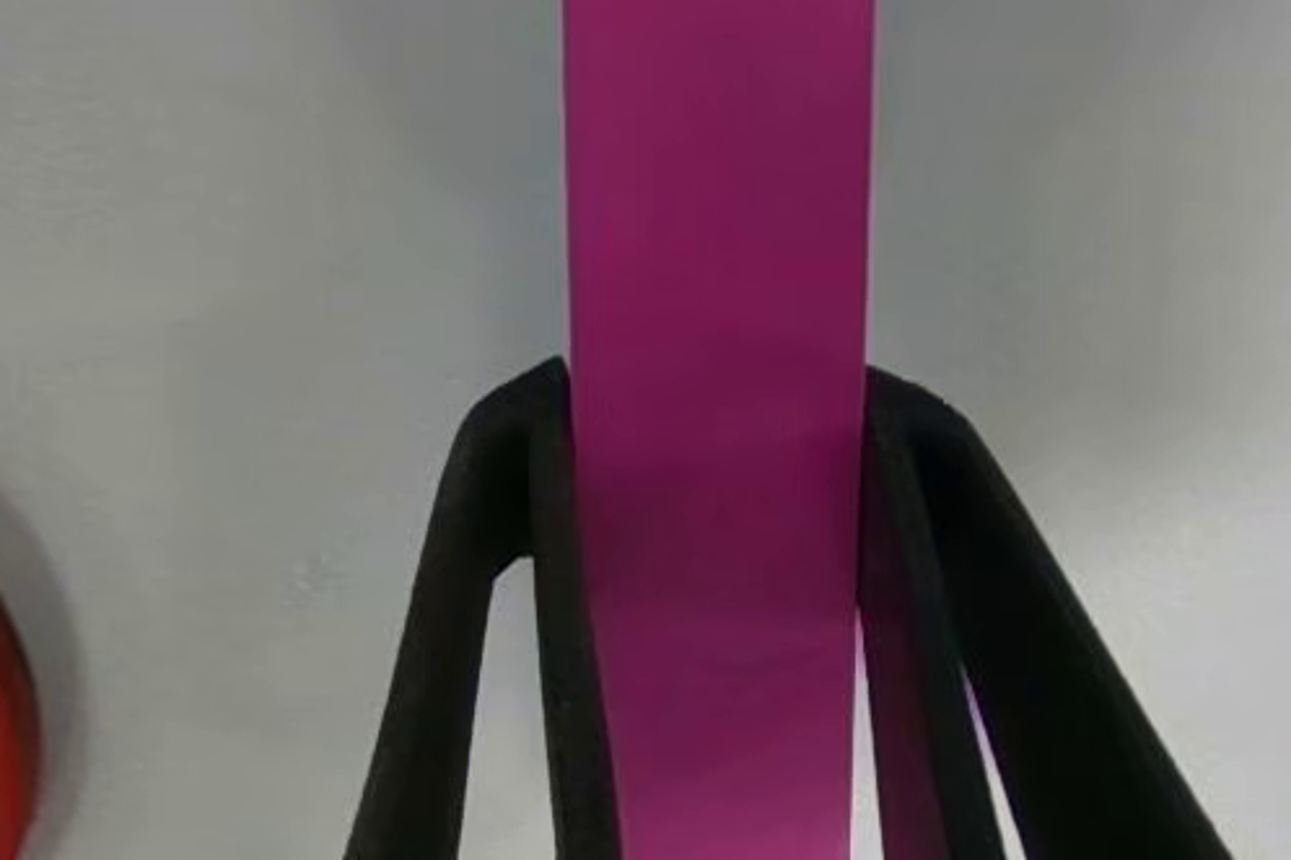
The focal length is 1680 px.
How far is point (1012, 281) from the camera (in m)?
0.138
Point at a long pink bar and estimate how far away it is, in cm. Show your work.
Pixel: (719, 94)
Edge pixels: (571, 389), (864, 389)
Span in pixels = 864 − 571 = 293 px
Physical span ≈ 2.0 cm
Depth = focal length × physical span ÷ span in pixels = 1680 × 2.0 ÷ 293 = 11.5 cm
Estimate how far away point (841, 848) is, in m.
0.128
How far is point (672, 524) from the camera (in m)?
0.118
